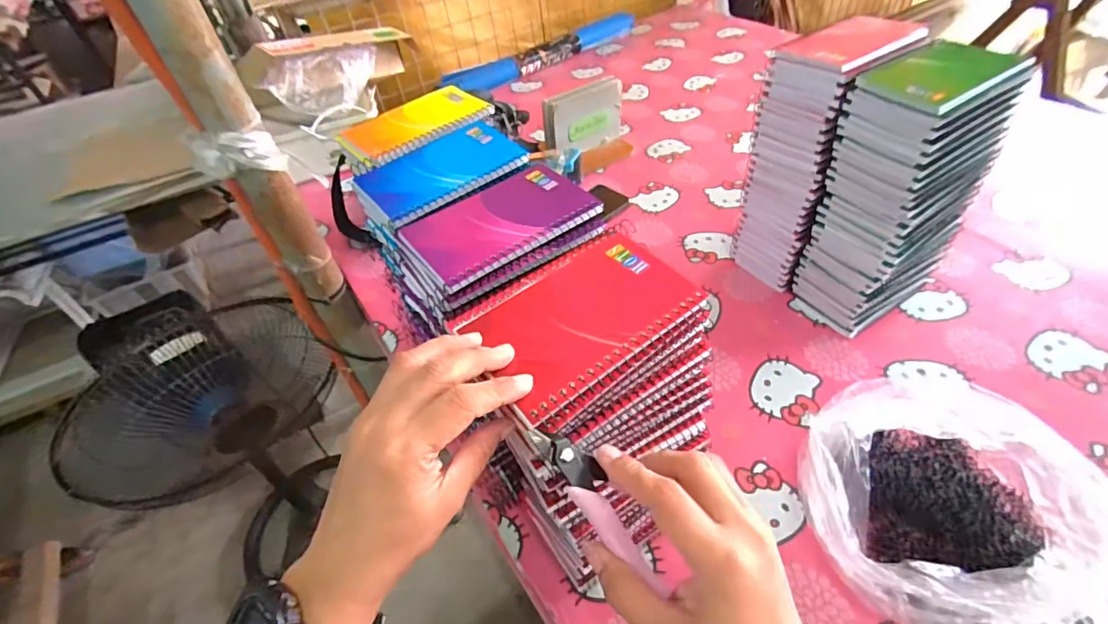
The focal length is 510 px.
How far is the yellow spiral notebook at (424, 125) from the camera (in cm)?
49.6
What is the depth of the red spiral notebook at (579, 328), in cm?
30.7
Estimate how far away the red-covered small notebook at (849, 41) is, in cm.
52.6
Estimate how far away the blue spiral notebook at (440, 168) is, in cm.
43.1
